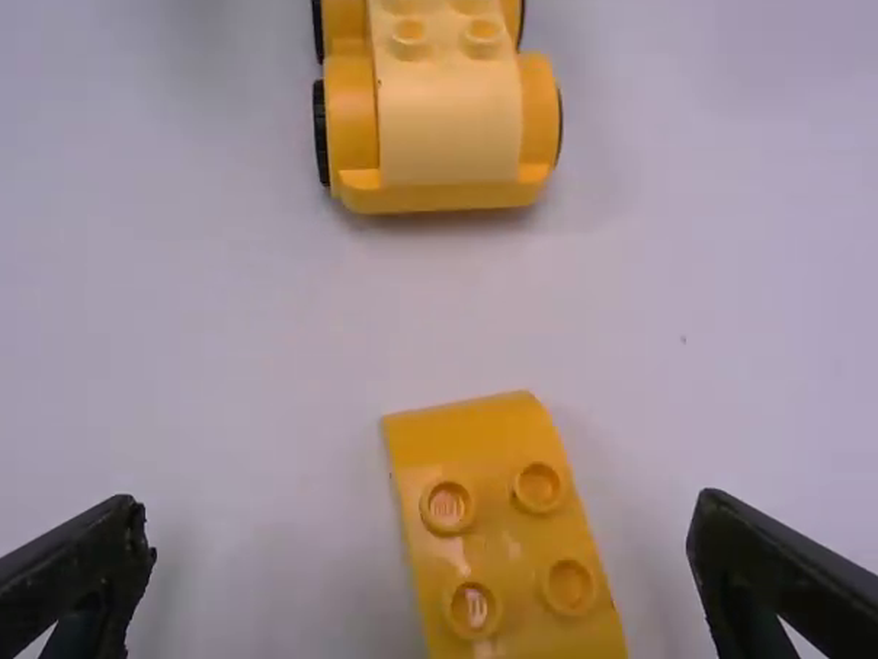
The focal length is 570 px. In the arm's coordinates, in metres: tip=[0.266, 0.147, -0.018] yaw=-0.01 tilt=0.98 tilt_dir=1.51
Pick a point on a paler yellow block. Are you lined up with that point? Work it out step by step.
Paler yellow block: at (508, 570)
Where the gripper would land if lowered straight down: (418, 527)
Error right in the image ≈ 0.014 m
Error up in the image ≈ -0.007 m
Image right, in the arm's axes = (cos(yaw), sin(yaw)) = (cos(-0.01), sin(-0.01)) = (1.000, -0.010)
Image up, in the arm's axes = (-sin(yaw), cos(yaw)) = (0.010, 1.000)
Move = error right × image right + error up × image up = 0.014 × (1.000, -0.010) + (-0.007) × (0.010, 1.000) = (0.014, -0.007) m
New position = tip + move = (0.266, 0.147) + (0.014, -0.007) = (0.280, 0.140) m
Length of the move = √(0.014² + (-0.007)²) = 0.016 m
Lined up (within 0.02 m)? 0.016 < 0.02, so yes
